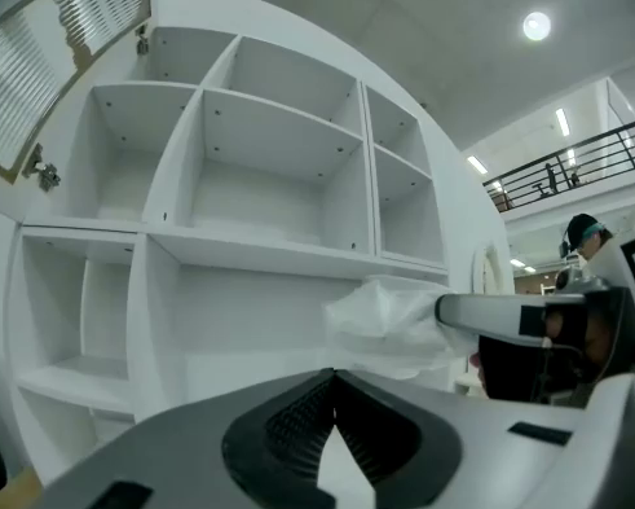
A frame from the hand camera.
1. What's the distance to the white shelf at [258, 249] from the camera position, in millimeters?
329 millimeters
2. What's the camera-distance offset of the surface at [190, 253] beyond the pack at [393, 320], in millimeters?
219 millimeters
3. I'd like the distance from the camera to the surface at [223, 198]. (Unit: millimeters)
538 millimeters
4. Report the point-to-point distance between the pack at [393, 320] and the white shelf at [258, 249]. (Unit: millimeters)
257 millimeters
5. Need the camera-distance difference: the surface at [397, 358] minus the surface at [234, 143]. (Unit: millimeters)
-351 millimeters
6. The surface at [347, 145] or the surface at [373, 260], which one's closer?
the surface at [373, 260]
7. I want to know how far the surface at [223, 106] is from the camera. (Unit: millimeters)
371 millimeters
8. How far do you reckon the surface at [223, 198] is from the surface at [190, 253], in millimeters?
244 millimeters
